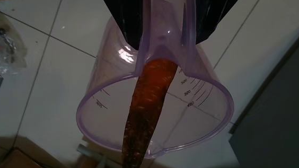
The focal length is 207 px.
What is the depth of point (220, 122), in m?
0.164
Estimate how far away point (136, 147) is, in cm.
10.5
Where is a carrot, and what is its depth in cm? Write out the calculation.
Pixel: (145, 114)
Edge pixels: (128, 115), (156, 125)
Size in pixels = √((156 − 128)² + (125 − 115)²) = 30 px
Physical size ≈ 1.5 cm
Distance from the camera = focal length × physical size / size in pixels = 207 × 1.5 / 30 = 10.3 cm
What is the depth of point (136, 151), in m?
0.106
